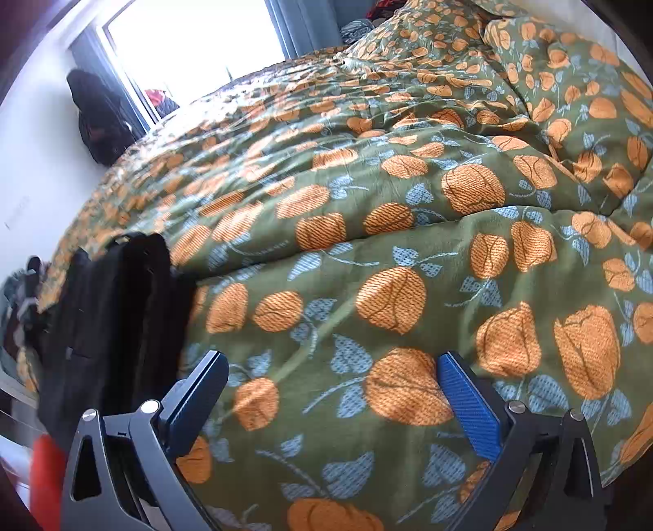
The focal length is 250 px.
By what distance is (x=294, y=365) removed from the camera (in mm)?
116

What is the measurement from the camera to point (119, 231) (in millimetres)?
339

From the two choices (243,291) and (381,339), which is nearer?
(381,339)

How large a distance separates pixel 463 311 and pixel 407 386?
0.043 metres

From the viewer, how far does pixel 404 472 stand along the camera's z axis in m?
0.075

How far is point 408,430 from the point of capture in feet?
0.281

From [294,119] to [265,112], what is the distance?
0.452ft

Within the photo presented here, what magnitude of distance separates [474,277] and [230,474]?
156 mm

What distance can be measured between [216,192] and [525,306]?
31.2cm

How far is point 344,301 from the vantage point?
0.415 feet

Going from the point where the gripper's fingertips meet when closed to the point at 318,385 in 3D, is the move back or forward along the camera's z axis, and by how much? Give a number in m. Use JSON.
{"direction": "back", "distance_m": 0.023}

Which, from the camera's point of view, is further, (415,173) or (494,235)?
(415,173)

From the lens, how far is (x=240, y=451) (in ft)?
0.312

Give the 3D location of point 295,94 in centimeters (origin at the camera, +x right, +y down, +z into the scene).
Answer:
(-7.5, -40.5, 43.5)

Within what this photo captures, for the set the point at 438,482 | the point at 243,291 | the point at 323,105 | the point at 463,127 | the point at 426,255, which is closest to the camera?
the point at 438,482

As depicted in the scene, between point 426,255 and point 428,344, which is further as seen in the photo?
point 426,255

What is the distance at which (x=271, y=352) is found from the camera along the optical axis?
12.4 cm

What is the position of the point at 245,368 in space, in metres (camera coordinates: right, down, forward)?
(-0.045, 0.047, 0.123)

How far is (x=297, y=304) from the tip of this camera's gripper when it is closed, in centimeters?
3.0

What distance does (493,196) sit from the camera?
0.134 meters

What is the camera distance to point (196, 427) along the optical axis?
0.071 m

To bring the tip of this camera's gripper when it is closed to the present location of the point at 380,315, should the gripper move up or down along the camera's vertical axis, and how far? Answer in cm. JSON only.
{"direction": "up", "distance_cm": 2.0}

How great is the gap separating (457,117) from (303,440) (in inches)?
12.85

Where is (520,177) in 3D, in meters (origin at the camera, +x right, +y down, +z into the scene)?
(0.141, -0.076, 0.135)

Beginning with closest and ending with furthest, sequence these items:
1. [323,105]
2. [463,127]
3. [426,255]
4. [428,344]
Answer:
[428,344], [426,255], [463,127], [323,105]

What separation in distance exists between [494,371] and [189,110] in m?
1.569

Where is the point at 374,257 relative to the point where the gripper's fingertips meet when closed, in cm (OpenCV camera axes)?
(2.4, -4.9, 0.9)
